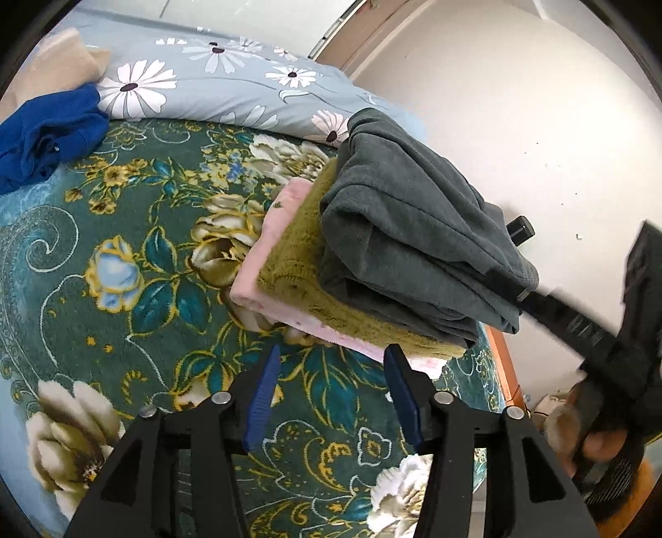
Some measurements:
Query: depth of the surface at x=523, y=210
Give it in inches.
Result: about 49.5 in
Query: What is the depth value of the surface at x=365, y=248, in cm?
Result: about 15.5 cm
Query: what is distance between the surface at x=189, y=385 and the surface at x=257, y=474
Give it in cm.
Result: about 10.3 cm
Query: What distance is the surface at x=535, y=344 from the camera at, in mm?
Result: about 1213 mm
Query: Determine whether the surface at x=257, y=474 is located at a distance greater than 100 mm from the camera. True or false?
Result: true
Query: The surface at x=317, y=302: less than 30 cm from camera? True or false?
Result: true
